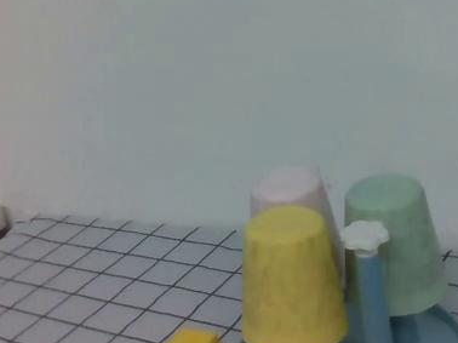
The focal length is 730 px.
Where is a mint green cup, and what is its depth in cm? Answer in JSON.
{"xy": [391, 199], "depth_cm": 42.7}
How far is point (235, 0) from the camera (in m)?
0.56
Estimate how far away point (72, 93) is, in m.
0.66
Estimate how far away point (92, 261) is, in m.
0.62
